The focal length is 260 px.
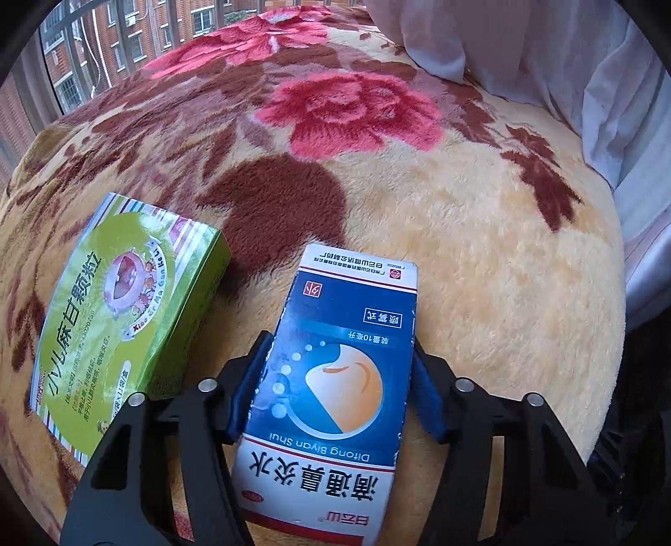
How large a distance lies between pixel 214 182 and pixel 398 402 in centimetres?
16.1

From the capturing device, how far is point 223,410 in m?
0.066

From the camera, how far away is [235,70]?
23.1cm

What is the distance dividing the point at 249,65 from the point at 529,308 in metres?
0.386

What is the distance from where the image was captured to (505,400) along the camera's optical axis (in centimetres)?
6.7

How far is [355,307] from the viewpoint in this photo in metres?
0.096

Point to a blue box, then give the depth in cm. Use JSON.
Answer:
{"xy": [335, 378], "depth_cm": 8.0}

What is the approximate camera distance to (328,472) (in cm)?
6.1

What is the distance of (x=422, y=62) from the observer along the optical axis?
0.970 feet

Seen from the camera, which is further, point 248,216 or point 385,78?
point 385,78

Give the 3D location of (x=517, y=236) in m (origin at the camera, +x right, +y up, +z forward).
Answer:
(0.124, 0.025, 0.145)

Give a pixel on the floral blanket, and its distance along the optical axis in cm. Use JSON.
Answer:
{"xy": [482, 218], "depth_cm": 15.6}

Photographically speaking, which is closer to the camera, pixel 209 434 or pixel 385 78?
pixel 209 434

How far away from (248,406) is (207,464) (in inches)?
1.24

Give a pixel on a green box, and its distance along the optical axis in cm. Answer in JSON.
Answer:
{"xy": [121, 311], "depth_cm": 8.2}

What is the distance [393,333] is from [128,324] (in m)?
0.109

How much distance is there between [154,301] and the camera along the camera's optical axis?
0.288 ft

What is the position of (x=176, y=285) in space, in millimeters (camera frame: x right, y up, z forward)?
(-67, -5, 92)

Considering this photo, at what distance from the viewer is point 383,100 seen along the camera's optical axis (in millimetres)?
223

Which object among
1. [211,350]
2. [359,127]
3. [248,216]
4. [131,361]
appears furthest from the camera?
[359,127]
